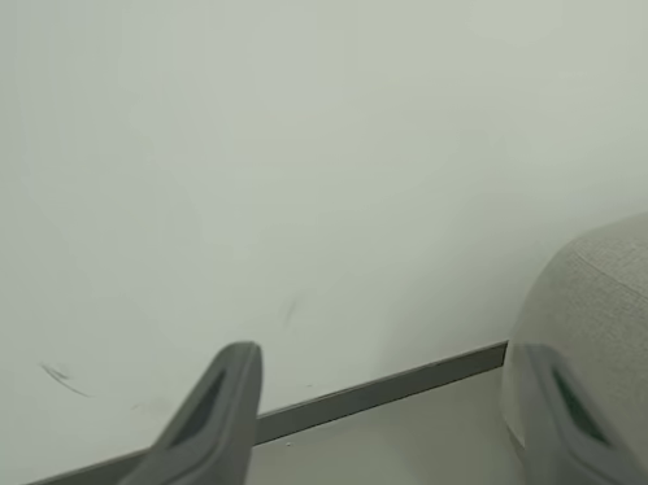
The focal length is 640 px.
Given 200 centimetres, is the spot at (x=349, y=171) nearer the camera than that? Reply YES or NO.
YES
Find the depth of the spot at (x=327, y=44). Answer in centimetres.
73.2 centimetres
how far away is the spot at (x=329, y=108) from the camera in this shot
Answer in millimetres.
760 millimetres
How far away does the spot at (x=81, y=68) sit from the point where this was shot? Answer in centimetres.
65.7 centimetres
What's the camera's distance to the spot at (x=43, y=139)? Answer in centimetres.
66.8 centimetres
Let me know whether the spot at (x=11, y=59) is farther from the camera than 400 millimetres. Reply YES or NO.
YES
